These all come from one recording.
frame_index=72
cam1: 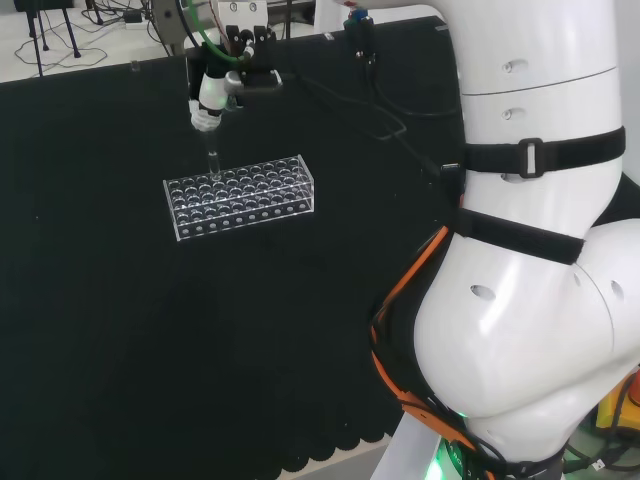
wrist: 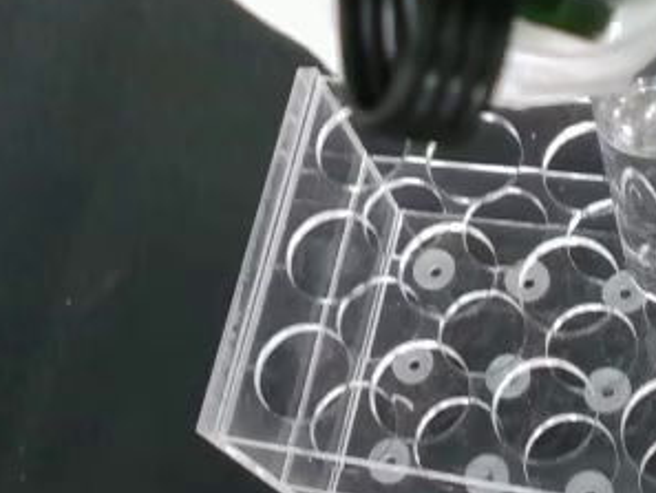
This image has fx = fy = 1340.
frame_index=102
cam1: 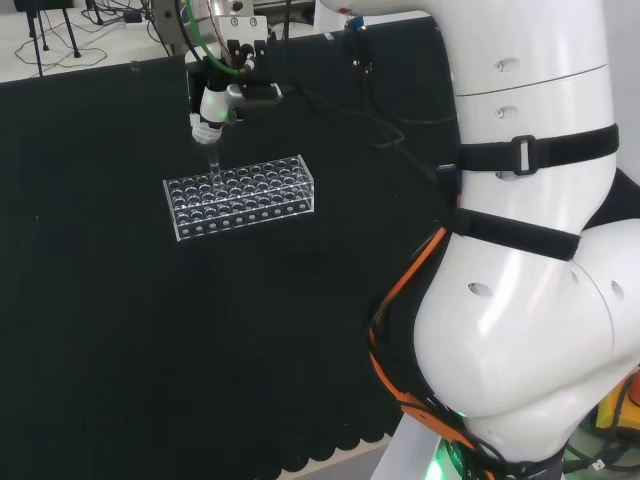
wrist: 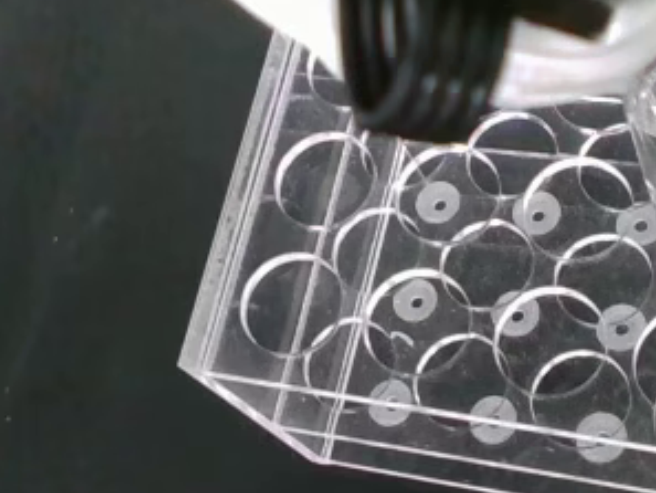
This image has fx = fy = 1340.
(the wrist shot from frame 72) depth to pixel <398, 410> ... 31.9 cm
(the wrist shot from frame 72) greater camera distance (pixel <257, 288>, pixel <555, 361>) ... pixel <555, 361>
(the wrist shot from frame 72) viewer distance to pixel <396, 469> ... 31.4 cm
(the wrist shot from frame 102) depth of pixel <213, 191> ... 33.9 cm
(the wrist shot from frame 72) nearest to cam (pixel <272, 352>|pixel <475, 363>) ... pixel <272, 352>
